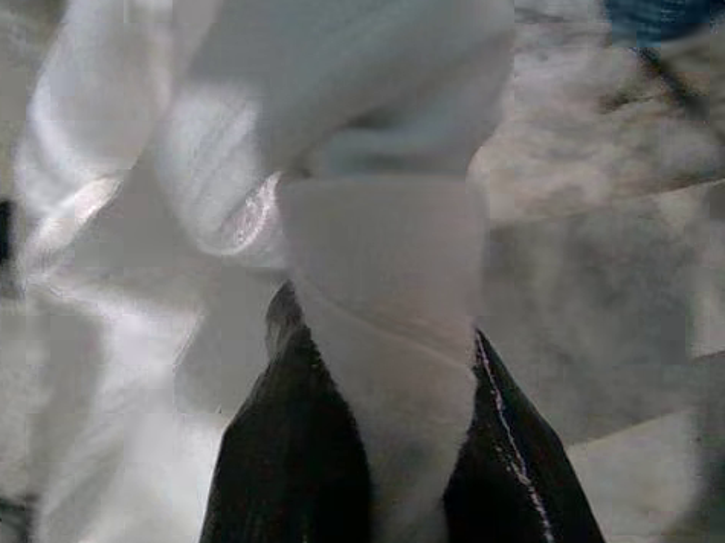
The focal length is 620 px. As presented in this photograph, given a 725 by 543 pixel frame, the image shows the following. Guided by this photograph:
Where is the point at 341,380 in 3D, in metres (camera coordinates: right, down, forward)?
(-0.002, 0.011, 0.060)

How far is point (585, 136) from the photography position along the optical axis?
36.22 inches

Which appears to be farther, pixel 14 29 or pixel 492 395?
pixel 14 29

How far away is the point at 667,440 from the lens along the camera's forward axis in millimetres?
838

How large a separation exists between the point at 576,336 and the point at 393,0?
0.828m

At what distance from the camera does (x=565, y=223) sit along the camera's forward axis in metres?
0.873

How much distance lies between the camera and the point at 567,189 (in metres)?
0.887

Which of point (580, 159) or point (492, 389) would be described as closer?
point (492, 389)

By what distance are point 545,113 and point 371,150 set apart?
0.913m

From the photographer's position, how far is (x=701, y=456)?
0.847m

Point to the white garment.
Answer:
(335, 63)

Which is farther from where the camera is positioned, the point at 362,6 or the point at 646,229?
the point at 646,229

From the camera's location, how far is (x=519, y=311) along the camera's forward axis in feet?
2.687

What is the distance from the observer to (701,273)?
2.995ft

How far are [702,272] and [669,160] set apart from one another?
0.568 ft

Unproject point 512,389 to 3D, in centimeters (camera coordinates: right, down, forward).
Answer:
(1.5, 1.2, 6.3)

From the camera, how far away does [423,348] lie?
0.061m
